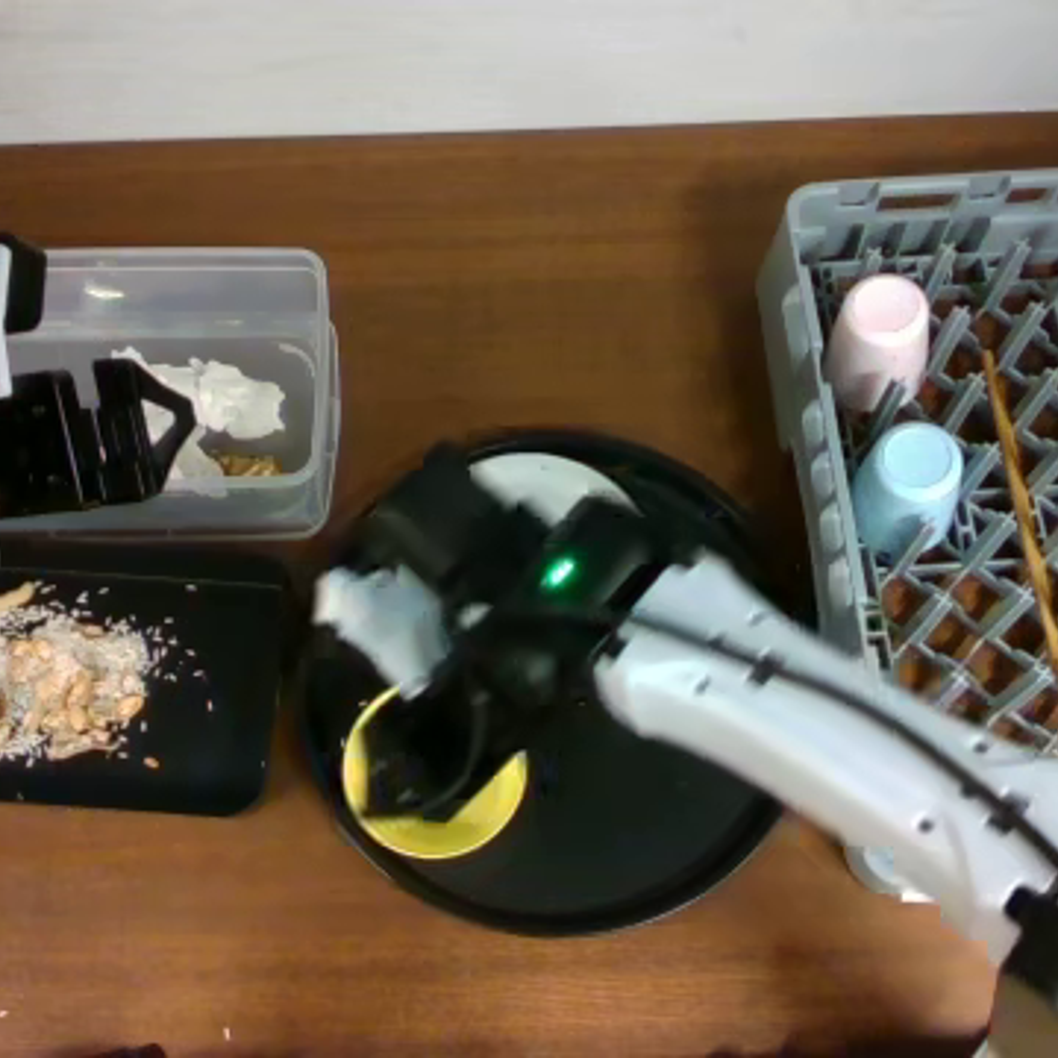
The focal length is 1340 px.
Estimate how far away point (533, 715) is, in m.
0.65
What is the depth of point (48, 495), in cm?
61.5
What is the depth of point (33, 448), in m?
0.61
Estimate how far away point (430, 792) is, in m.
0.66
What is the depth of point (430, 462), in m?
0.60
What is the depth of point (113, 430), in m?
0.62
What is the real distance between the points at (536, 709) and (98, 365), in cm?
26.1
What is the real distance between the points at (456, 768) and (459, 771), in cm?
0.2
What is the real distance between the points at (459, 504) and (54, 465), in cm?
18.6
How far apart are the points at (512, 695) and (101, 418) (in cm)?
23.2
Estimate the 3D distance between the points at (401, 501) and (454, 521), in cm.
2.6
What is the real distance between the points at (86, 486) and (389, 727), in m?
0.18
